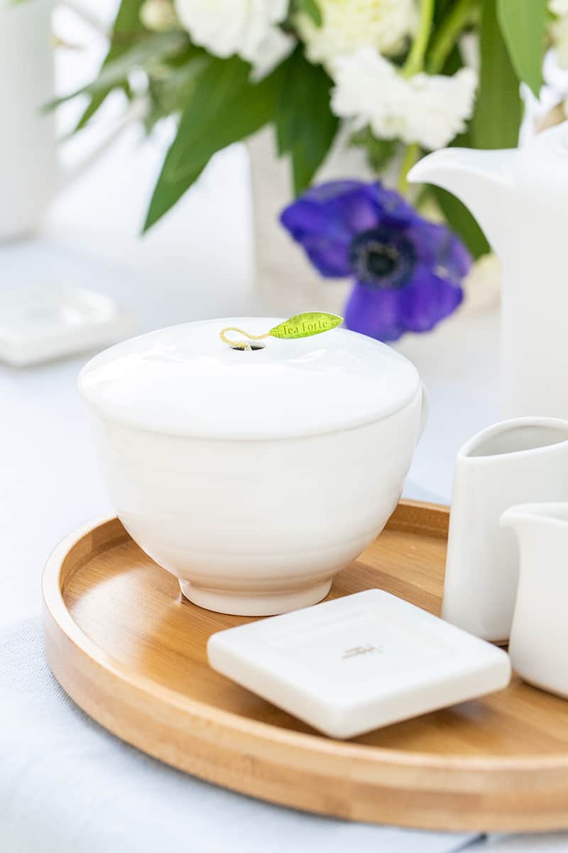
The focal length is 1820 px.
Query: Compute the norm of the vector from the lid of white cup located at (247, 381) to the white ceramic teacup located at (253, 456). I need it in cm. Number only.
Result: 3
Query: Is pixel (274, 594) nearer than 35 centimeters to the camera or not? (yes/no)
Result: no
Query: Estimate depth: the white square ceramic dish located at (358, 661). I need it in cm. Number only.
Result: 57
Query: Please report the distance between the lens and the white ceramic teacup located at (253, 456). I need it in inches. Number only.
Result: 23
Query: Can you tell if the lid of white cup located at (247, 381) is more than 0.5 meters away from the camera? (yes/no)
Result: yes
